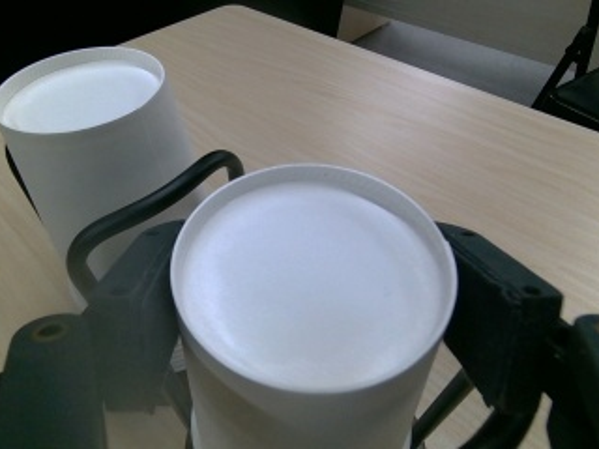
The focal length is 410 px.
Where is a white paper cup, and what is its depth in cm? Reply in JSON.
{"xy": [85, 111], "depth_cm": 12.0}
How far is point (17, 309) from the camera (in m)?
0.247
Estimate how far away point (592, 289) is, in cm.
24.6
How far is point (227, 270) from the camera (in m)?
0.081
